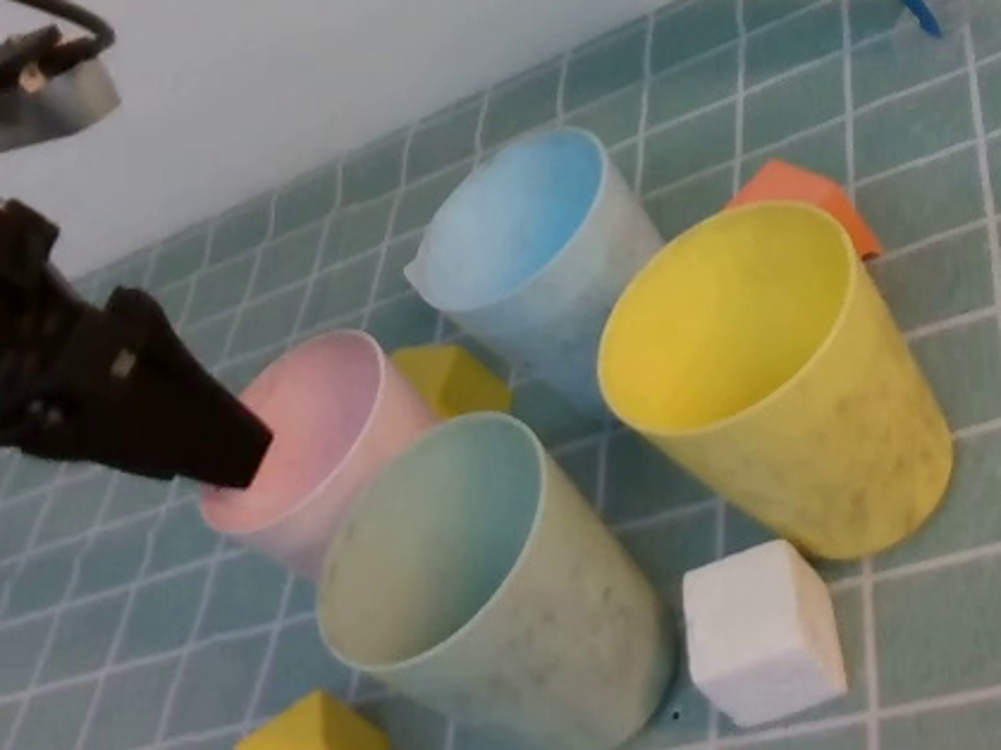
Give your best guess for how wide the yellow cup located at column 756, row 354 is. Approximately 6.8 centimeters.
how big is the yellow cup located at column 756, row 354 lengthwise Approximately 10.2 centimeters.
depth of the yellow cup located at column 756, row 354 Approximately 43.2 centimeters.
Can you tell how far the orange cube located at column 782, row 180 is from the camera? Approximately 49.1 centimeters.
